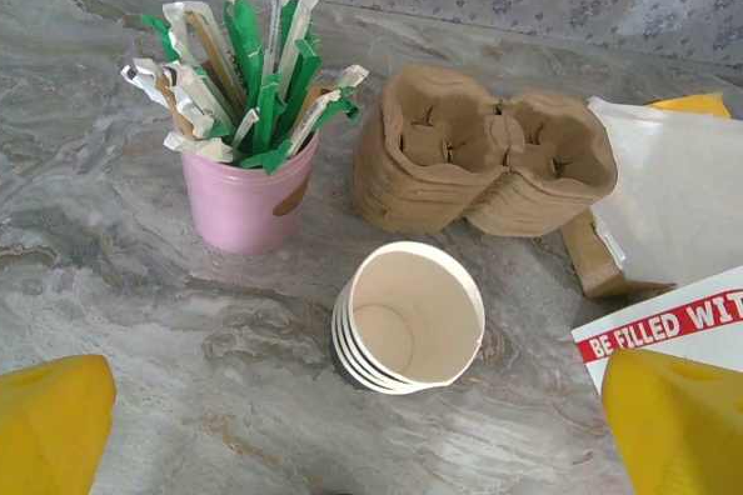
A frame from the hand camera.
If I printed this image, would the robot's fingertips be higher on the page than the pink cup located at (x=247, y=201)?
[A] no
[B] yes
A
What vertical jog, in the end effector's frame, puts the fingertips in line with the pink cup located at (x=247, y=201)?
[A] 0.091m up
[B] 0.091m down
B
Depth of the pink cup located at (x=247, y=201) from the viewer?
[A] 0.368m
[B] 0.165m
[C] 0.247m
A
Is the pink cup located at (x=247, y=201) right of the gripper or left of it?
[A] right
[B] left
B
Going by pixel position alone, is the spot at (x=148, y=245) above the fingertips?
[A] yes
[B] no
A
